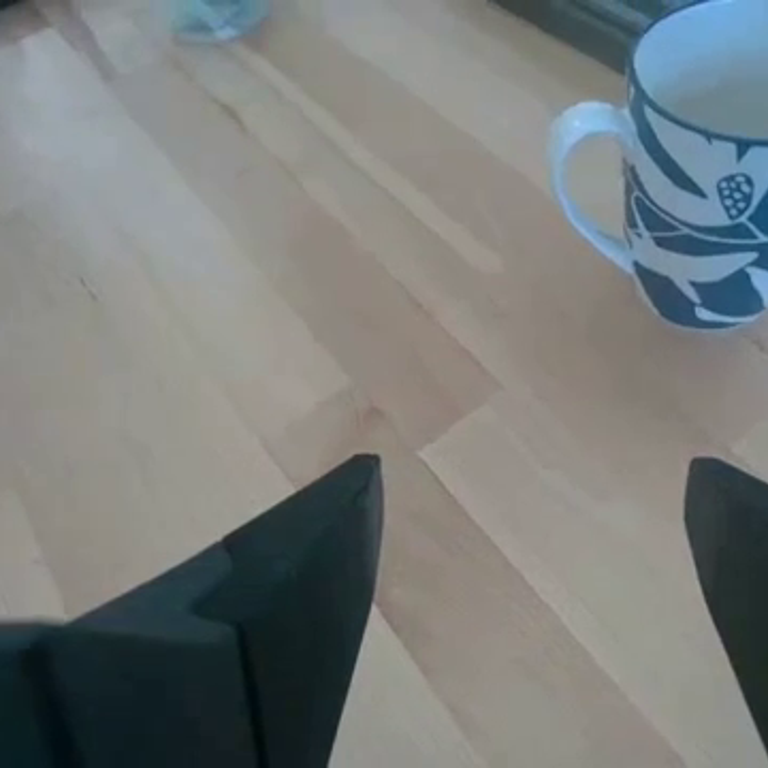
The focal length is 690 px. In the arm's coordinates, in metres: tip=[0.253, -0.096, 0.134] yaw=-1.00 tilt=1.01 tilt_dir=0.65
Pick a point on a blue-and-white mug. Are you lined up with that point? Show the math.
Blue-and-white mug: pixel (760, 86)
Where the gripper would land if lowered vertically: (560, 706)
Offset right in the picture ~ 0.094 m
Offset up in the picture ~ 0.204 m
Picture right, in the arm's axes = (cos(yaw), sin(yaw)) = (cos(-1.00), sin(-1.00)) = (0.540, -0.841)
Picture up, in the arm's axes = (-sin(yaw), cos(yaw)) = (0.841, 0.540)
Move = offset right * picture right + offset up * picture up = 0.094 * (0.540, -0.841) + 0.204 * (0.841, 0.540) = (0.222, 0.031) m
New position = tip + move = (0.253, -0.096) + (0.222, 0.031) = (0.475, -0.065) m
Length of the move = sqrt(0.222**2 + 0.031**2) = 0.224 m
Lined up (within 0.02 m)? 0.224 >= 0.02, so no
